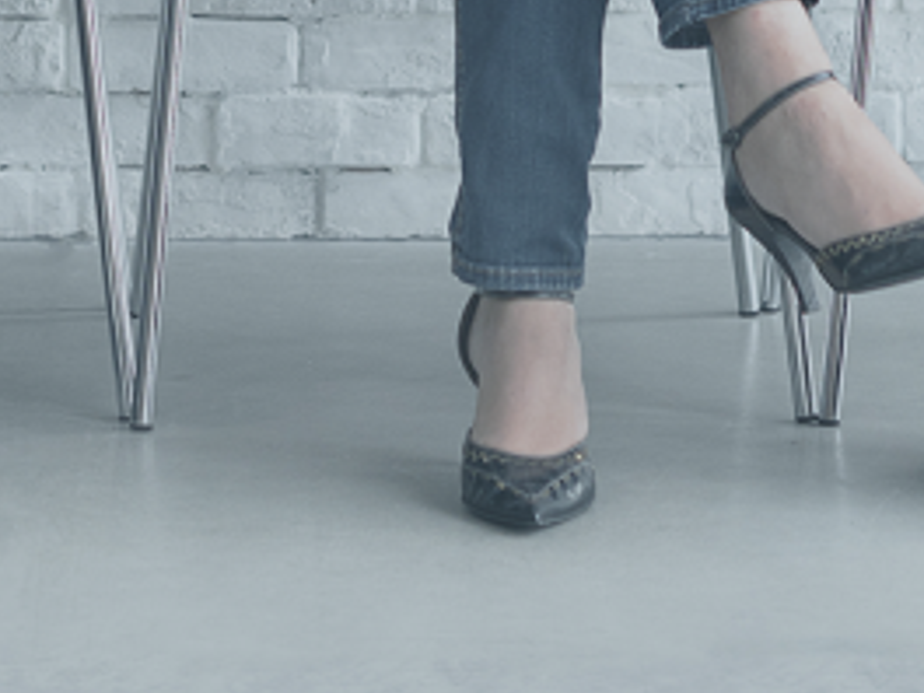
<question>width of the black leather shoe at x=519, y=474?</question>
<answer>~0.08 metres</answer>
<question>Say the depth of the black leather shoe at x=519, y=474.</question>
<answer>~2.27 metres</answer>
